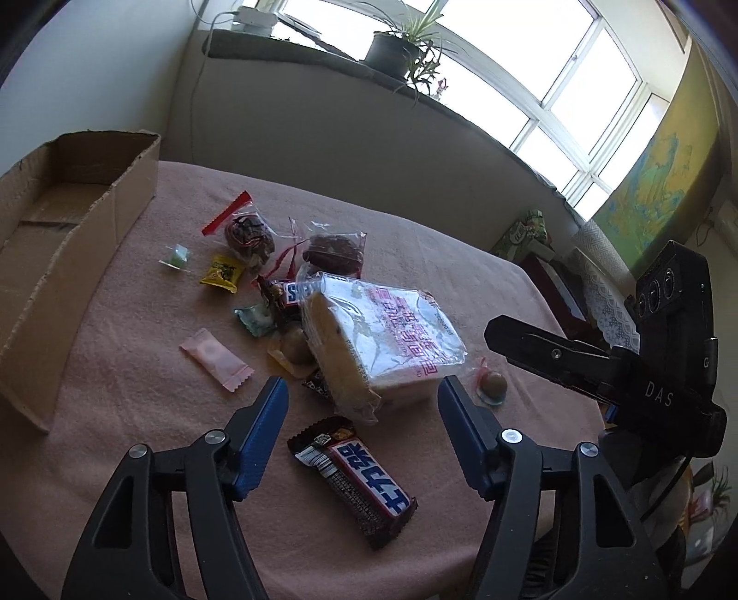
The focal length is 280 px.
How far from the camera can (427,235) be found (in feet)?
1.284

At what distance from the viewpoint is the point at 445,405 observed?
0.335ft

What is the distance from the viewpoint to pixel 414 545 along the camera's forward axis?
4.91 inches

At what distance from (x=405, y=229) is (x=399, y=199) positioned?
0.494m

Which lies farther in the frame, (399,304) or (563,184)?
(563,184)

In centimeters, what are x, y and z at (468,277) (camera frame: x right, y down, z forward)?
(14.3, -4.1, 36.9)

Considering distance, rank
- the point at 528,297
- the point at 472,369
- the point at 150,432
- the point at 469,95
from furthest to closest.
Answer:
1. the point at 469,95
2. the point at 528,297
3. the point at 472,369
4. the point at 150,432

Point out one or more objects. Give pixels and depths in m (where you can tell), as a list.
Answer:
- small pale green wrapped sweet (178, 255): 0.172 m
- blue-and-white label (372, 475): 0.133 m
- pink sealed sachet (216, 359): 0.153 m
- yellow sachet (222, 275): 0.189 m
- pink cloth-covered worktop (139, 323): 0.142 m
- open brown cardboard box (69, 240)

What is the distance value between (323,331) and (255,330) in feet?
0.170

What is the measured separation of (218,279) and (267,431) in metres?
0.134

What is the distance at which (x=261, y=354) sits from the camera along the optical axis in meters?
0.174

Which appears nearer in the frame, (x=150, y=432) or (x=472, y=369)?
(x=150, y=432)

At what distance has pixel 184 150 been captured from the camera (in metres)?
0.561

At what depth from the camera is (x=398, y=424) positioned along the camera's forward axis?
0.182 meters

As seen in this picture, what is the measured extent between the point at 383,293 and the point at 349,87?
626 millimetres

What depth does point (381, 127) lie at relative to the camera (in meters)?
0.633

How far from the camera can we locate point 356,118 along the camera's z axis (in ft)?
1.986

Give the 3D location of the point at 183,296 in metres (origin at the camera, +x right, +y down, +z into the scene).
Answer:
(-0.127, -0.008, 0.171)
